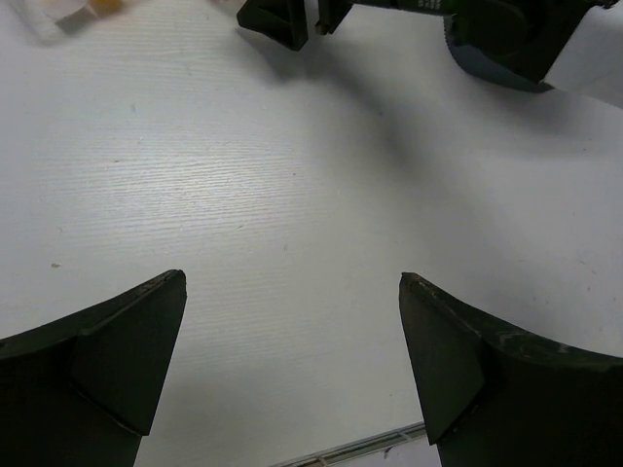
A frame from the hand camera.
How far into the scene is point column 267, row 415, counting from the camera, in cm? Roughly 35.9cm
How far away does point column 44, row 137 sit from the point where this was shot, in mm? Roughly 321mm
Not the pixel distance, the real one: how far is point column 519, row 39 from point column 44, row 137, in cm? Roughly 37.0cm
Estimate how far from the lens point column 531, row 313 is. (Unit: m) Roughly 0.475m
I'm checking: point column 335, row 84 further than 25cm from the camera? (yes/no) Yes
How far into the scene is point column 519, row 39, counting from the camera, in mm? Roughly 244mm
